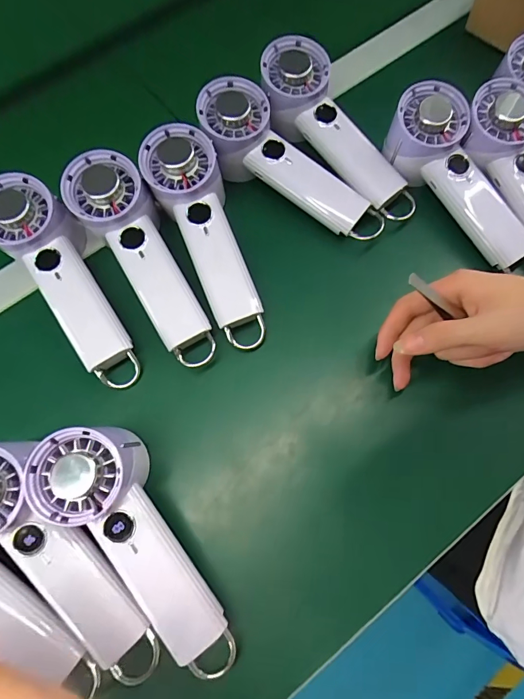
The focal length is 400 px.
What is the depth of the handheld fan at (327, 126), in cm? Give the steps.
Edges: (282, 36), (396, 221)
Real size ≈ 20.8 cm
Apparent size = √((396 - 282)² + (221 - 36)²) = 217 px
Distance = focal length · real size / apparent size = 400 · 20.8 / 217 = 38.3 cm
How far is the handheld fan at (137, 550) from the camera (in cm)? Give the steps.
Edges: (35, 444), (235, 658)
Real size ≈ 21.4 cm
Apparent size = √((235 - 35)² + (658 - 444)²) = 293 px
Distance = focal length · real size / apparent size = 400 · 21.4 / 293 = 29.2 cm
